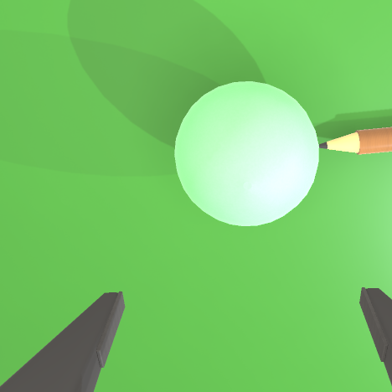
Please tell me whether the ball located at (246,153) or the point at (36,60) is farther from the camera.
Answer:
My answer is the point at (36,60).
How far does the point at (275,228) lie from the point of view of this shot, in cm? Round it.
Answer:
I'd say 25 cm.
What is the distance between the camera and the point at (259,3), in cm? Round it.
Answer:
Estimated at 20 cm.
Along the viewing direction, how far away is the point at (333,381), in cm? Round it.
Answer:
I'd estimate 31 cm.
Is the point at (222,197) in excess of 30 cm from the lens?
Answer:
No.
